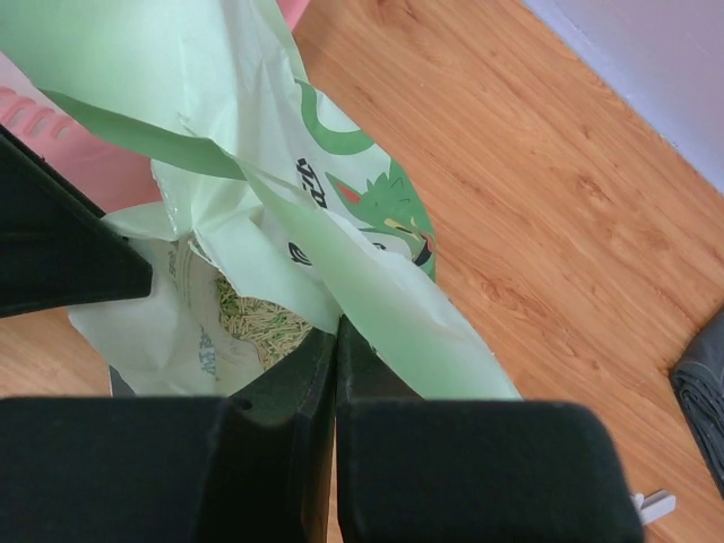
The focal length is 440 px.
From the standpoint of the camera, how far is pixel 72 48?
0.13 m

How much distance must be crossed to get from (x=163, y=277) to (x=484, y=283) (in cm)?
34.4

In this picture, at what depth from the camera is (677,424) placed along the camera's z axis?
1.624 feet

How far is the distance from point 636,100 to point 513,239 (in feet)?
0.99

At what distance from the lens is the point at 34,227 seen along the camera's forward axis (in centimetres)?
12.8

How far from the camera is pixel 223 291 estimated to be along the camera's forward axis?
7.48 inches

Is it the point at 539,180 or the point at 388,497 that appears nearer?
the point at 388,497

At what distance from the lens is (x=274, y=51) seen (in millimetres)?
165

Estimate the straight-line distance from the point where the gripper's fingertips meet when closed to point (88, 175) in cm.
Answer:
19.4

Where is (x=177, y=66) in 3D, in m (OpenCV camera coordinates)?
(-0.056, -0.062, 0.134)

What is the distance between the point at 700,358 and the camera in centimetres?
49.7

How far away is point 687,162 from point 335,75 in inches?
19.72

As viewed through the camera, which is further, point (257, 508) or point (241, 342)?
point (241, 342)

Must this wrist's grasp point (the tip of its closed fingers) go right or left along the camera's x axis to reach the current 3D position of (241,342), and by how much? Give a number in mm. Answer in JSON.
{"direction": "left", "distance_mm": 45}

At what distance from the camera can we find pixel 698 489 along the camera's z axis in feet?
1.60

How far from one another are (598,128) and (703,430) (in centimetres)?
37.4

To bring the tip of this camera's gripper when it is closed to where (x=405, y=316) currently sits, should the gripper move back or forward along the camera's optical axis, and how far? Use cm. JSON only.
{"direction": "back", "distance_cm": 2.1}

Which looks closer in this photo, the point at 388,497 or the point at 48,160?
the point at 388,497

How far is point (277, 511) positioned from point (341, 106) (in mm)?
417

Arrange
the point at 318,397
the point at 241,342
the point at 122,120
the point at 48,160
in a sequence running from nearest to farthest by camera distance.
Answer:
the point at 318,397 < the point at 122,120 < the point at 241,342 < the point at 48,160

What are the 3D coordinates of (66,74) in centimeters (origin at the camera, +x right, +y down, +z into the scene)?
(-8.5, -5.7, 12.7)

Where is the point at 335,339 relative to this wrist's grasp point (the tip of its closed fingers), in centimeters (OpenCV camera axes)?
(0.0, 0.0, -3.1)

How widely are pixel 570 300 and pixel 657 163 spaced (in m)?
0.26

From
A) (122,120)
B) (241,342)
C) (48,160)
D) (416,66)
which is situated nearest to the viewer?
(122,120)

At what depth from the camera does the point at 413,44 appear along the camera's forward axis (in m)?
0.47

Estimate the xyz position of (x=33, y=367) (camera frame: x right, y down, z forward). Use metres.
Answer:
(-0.227, 0.069, 0.304)

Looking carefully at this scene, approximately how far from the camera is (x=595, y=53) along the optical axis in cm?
56.2
